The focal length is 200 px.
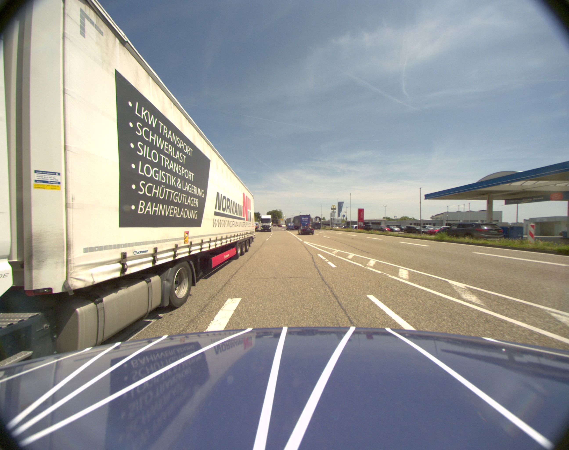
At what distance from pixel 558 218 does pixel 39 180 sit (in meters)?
56.9

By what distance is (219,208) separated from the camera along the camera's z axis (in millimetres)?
6132

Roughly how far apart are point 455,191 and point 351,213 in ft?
64.8

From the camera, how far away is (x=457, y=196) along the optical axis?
2577 centimetres

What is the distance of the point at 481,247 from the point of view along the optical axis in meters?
11.1

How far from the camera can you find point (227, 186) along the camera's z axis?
24.1 ft

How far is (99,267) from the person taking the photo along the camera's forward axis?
2173 mm

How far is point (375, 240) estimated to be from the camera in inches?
676

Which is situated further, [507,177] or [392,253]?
[507,177]

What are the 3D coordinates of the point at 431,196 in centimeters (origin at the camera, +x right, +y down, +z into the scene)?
(1869, -389, 2552)

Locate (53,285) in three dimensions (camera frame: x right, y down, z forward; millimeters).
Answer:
(-2081, 518, 1790)

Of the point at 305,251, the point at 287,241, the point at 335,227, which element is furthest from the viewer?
the point at 335,227

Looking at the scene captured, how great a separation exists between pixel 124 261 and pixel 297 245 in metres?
12.7

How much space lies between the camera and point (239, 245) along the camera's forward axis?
939 centimetres

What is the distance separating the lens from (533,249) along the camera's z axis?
30.1 feet

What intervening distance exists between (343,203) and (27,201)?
163 ft

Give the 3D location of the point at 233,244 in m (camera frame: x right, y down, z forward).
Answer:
(-2.13, 0.69, 8.24)

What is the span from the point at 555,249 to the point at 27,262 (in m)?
15.1

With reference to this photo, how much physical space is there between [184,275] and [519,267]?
9.96 metres

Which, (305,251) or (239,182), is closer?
(239,182)

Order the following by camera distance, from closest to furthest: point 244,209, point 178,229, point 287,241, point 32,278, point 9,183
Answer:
point 9,183 → point 32,278 → point 178,229 → point 244,209 → point 287,241

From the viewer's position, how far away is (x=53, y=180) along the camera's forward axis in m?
1.81

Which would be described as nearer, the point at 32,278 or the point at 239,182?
the point at 32,278
